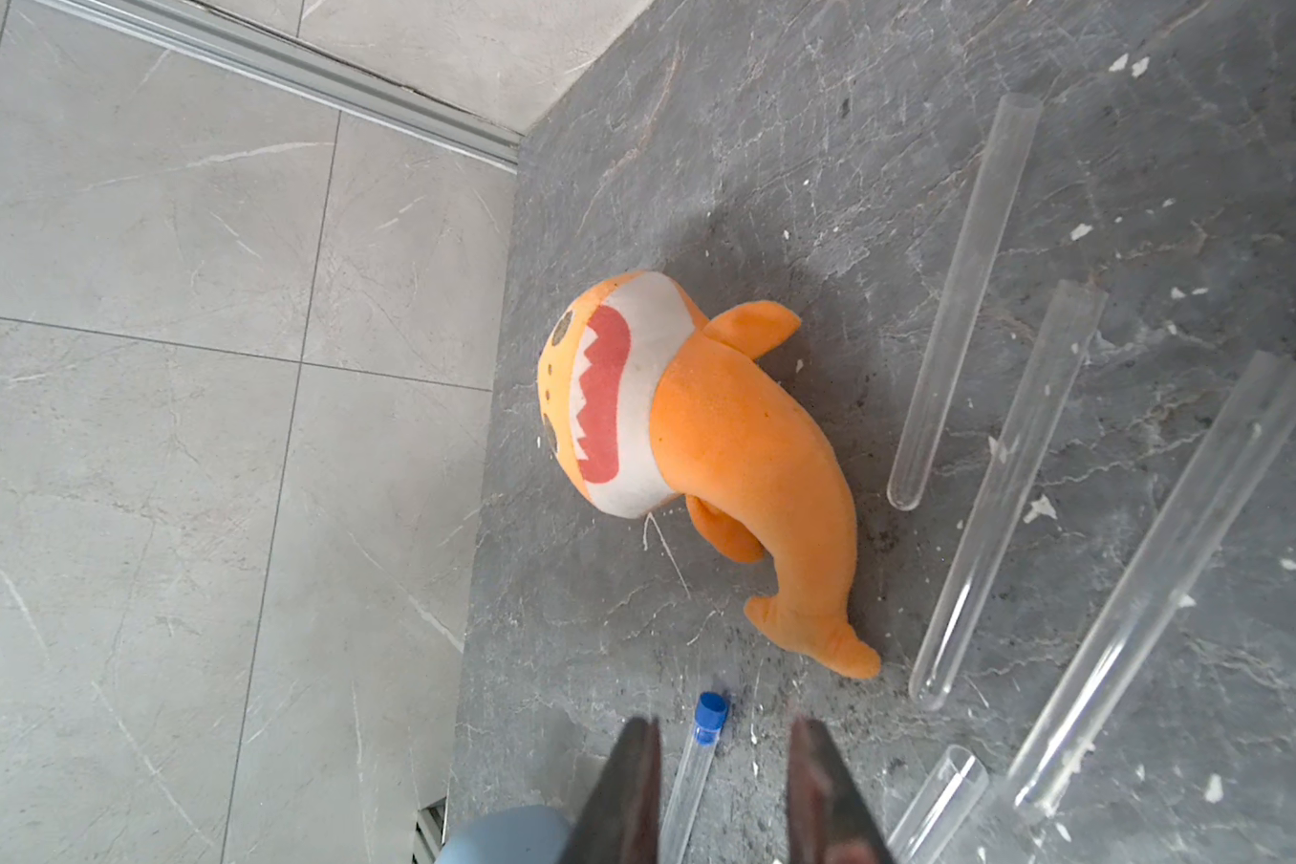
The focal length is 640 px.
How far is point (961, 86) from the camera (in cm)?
26.3
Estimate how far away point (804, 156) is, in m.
0.338
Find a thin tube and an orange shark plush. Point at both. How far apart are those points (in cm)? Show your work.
Thin tube: at (1071, 320), depth ≈ 21.6 cm
Orange shark plush: at (670, 420), depth ≈ 28.2 cm
Offset across the image ≈ 14.6 cm
Depth offset = 28.2 - 21.6 = 6.6 cm
Total distance = sqrt(offset across the image^2 + depth offset^2) = sqrt(14.6^2 + 6.6^2) = 16.0 cm
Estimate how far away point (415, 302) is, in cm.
71.8
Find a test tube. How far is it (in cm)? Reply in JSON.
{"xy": [1021, 109], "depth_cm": 24.0}
